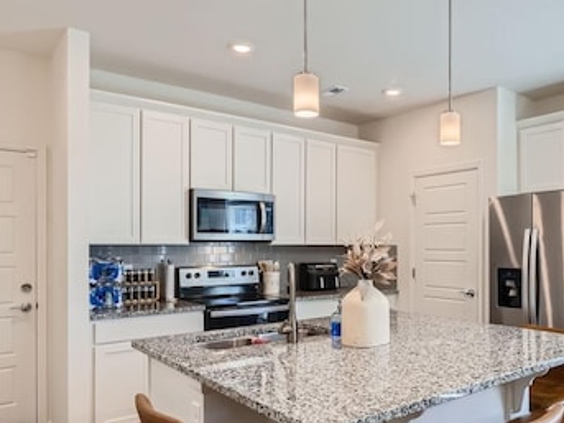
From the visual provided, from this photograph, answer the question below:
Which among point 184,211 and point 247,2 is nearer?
point 247,2

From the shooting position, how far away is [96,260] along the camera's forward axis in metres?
3.90

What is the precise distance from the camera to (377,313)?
2.03 meters

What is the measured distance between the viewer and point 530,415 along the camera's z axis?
6.46 feet

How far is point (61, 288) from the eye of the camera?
3.42 meters

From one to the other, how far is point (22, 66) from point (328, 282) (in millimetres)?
2818

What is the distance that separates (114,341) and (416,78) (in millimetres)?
2896

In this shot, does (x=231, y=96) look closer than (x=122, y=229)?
No

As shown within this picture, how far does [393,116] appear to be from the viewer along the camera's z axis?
5039 mm

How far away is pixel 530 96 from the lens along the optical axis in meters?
4.29

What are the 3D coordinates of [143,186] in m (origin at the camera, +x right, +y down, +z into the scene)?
(-0.99, -0.17, 3.92)

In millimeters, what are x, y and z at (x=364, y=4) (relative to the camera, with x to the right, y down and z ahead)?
(460, -1122, 2795)

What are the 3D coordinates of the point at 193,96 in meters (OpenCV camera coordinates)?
(-0.73, -0.97, 4.56)

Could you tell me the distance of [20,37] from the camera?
3.54 metres

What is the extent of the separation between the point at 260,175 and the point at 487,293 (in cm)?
215

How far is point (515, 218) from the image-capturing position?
12.1 ft

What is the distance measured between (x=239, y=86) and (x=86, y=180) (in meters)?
1.57

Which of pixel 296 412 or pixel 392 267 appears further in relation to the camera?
pixel 392 267

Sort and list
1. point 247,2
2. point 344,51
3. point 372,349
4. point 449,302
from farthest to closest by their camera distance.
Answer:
1. point 449,302
2. point 344,51
3. point 247,2
4. point 372,349

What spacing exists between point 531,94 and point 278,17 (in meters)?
2.52

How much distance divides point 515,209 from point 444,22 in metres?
1.57

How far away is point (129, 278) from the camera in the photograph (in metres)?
4.04

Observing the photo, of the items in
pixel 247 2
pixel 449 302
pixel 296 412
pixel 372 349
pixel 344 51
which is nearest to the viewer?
pixel 296 412
